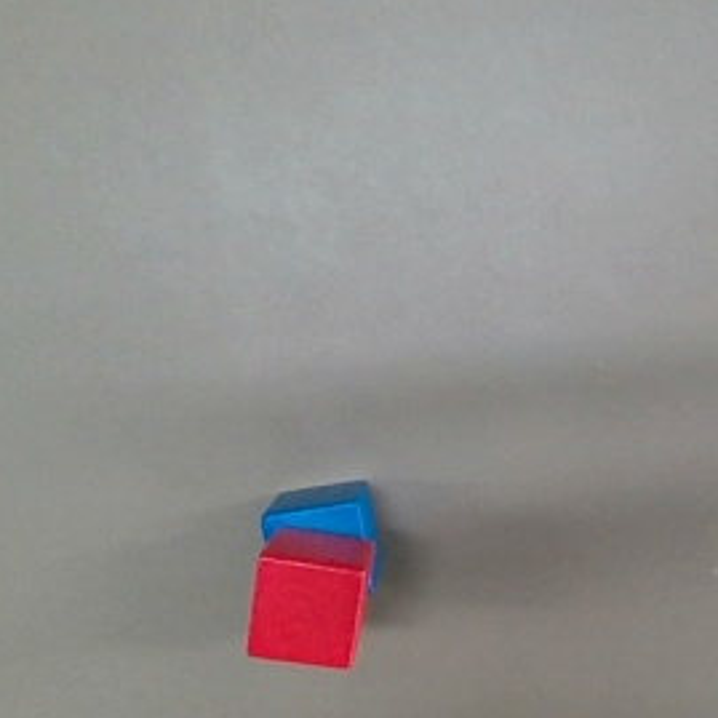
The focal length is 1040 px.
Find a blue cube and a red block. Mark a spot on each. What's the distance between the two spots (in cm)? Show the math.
Blue cube: pixel (326, 513), depth ~ 51.6 cm
Red block: pixel (310, 604), depth ~ 46.6 cm
Difference across the image ~ 3.6 cm
Depth difference = 51.6 - 46.6 = 5.0 cm
Distance = sqrt(difference across the image**2 + depth difference**2) = sqrt(3.6**2 + 5.0**2) = 6.2 cm
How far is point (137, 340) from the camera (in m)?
0.544
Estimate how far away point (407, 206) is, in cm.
53.8
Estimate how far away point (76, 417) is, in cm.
54.9
